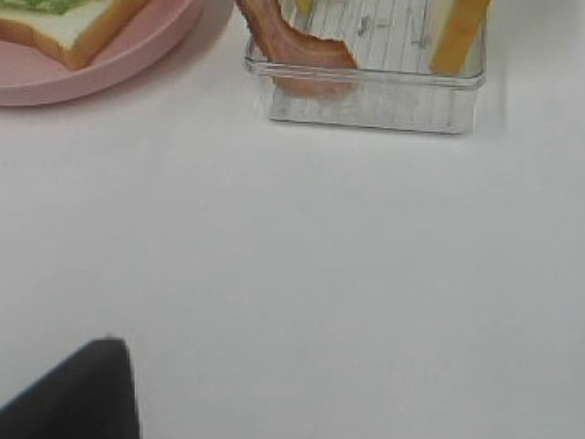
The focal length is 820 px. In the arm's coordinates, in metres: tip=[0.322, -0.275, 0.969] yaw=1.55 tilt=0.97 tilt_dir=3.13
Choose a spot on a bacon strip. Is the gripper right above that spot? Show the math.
Bacon strip: at (288, 45)
Spot straight below the gripper: below the image
Error right in the image ≈ -0.048 m
Error up in the image ≈ 0.278 m
Image right, in the arm's axes = (cos(yaw), sin(yaw)) = (cos(1.55), sin(1.55)) = (0.021, 1.000)
Image up, in the arm's axes = (-sin(yaw), cos(yaw)) = (-1.000, 0.021)
Move = error right × image right + error up × image up = -0.048 × (0.021, 1.000) + 0.278 × (-1.000, 0.021) = (-0.279, -0.042) m
Target = tip + move = (0.322, -0.275) + (-0.279, -0.042) = (0.043, -0.317) m
Length of the move = √((-0.279)² + (-0.042)²) = 0.282 m
Lined up (within 0.02 m)? 0.282 ≥ 0.02, so no
